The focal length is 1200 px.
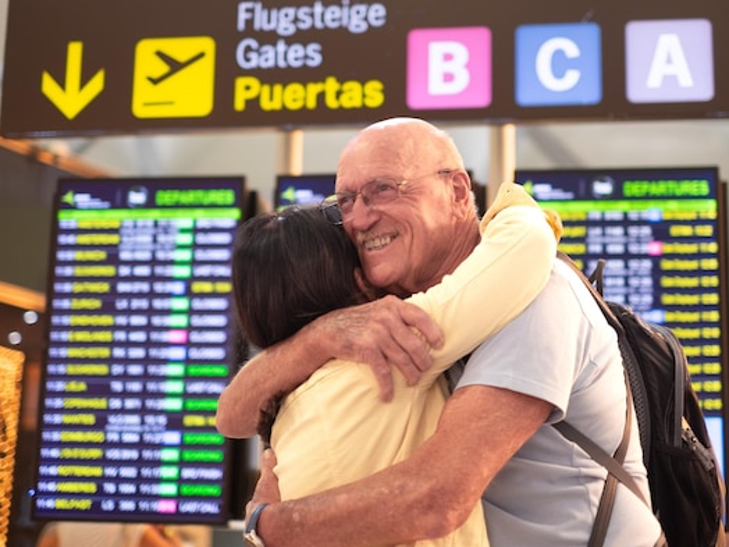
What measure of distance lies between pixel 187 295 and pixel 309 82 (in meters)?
0.99

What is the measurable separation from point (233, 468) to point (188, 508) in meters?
0.23

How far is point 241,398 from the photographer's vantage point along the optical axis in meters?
2.25

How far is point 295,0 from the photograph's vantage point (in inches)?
178

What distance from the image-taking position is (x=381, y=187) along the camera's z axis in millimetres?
2440

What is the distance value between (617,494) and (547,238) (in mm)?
471

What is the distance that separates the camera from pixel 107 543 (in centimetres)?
492

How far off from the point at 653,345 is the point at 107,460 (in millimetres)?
2919

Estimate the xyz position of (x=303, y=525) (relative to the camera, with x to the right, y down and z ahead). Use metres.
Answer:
(-0.10, 0.42, 1.99)

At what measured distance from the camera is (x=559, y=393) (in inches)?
78.0

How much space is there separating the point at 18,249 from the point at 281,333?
3898 mm

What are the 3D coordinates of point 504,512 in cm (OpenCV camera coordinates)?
(25, 42, 212)

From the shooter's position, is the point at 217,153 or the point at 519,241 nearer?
the point at 519,241

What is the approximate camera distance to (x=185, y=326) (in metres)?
4.74

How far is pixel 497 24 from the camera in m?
4.37

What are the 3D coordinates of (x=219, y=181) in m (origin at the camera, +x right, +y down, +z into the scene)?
(-0.59, -0.37, 4.82)

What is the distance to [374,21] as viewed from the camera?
14.5 ft

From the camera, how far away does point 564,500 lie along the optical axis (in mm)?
2106

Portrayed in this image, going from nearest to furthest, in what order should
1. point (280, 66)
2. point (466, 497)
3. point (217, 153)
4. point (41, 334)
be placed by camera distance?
1. point (466, 497)
2. point (280, 66)
3. point (41, 334)
4. point (217, 153)

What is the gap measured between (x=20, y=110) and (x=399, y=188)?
268cm

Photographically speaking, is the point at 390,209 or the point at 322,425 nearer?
the point at 322,425

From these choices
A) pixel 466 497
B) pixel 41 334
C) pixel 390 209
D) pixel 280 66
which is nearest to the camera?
pixel 466 497

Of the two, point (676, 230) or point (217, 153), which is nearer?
point (676, 230)
